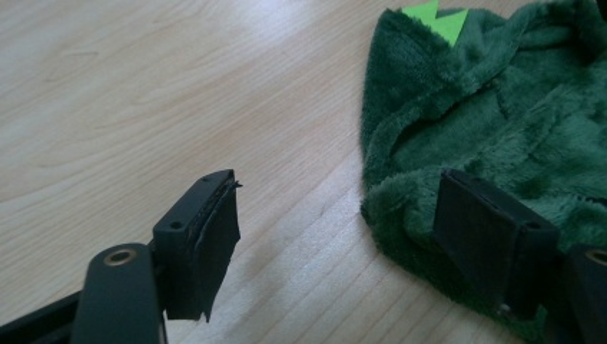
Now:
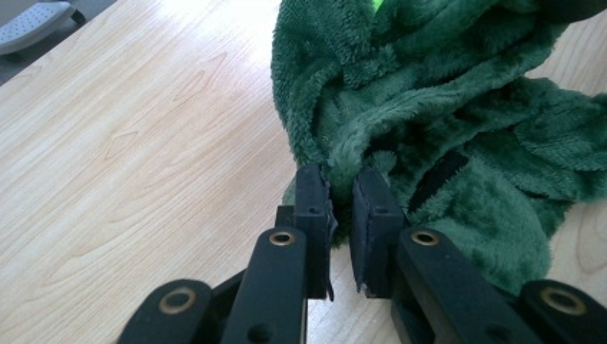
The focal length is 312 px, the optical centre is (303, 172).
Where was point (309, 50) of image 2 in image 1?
moved
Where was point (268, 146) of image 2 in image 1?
[273, 102]
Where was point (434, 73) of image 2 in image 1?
moved
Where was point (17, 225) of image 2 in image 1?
out of view
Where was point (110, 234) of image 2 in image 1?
[37, 182]
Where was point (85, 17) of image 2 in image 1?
out of view
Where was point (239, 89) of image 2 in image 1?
[244, 23]
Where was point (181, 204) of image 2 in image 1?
[143, 157]
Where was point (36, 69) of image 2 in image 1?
out of view
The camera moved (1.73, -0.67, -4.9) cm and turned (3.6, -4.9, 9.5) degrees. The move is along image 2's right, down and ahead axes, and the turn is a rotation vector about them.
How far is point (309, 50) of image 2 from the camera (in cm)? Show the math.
Match in image 1: it moved, so can't triangulate
Estimated depth: about 11.0 cm
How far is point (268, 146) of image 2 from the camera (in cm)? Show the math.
Match in image 1: (273, 102)
Lens distortion: small
Corrected for the turn = (273, 102) rotated by (-3.6, 4.9, -9.5) degrees = (291, 126)
Parallax in x = 291 - 268 = 23 px
Pixels from centre = 291 - 303 = -12 px
Depth = (focal length * move right - pixels from centre * move ahead) / parallax = (312 * 1.73 - (-12) * (-4.9)) / 23 = (539.76 - 58.8) / 23 = 480.96 / 23 = 20.9 cm
